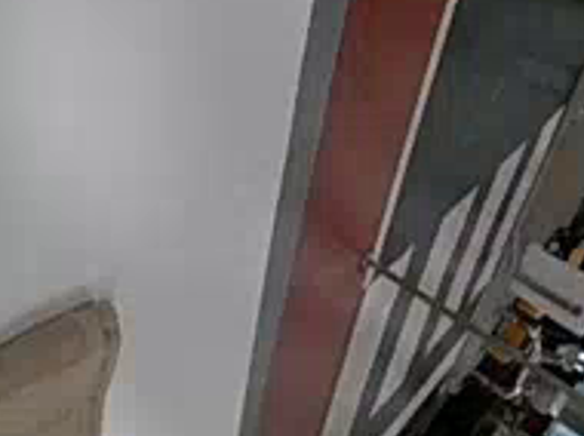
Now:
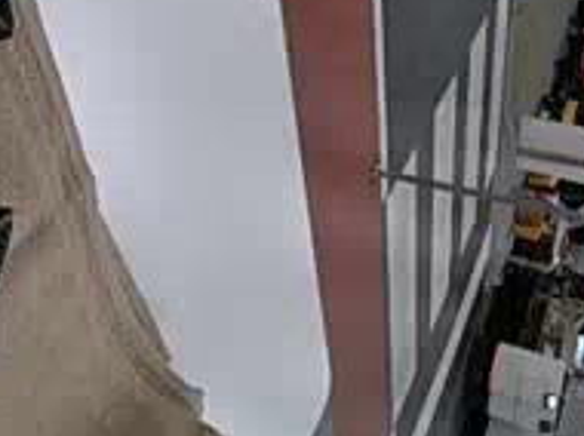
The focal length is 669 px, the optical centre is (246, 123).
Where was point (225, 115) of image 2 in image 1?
[200, 303]
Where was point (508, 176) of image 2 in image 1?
[498, 294]
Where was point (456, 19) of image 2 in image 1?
[500, 131]
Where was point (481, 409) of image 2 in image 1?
out of view
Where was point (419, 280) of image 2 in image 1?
[376, 367]
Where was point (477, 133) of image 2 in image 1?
[482, 241]
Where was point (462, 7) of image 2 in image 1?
[509, 122]
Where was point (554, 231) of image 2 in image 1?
[525, 362]
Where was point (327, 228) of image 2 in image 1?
[302, 296]
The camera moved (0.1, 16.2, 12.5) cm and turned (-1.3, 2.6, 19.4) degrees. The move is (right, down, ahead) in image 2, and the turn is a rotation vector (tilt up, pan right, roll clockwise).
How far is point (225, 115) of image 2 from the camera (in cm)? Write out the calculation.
In image 1: (200, 303)
Lens distortion: small
Without the rotation = (200, 303) rotated by (1.3, -2.6, -19.4) degrees = (230, 298)
Disparity in y = 298 - 115 = 183 px
Pixels from centre = 298 - 123 = 175 px
Depth = (focal length * move down - pixels from centre * move ahead) / disparity = (669 * 16.2 - 175 * 12.5) / 183 = (10837.8 - 2187.5) / 183 = 8650.3 / 183 = 47.3 cm
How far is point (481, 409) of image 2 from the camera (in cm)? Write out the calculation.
In image 1: out of view, so can't triangulate
Depth by eye ≈ 772.4 cm
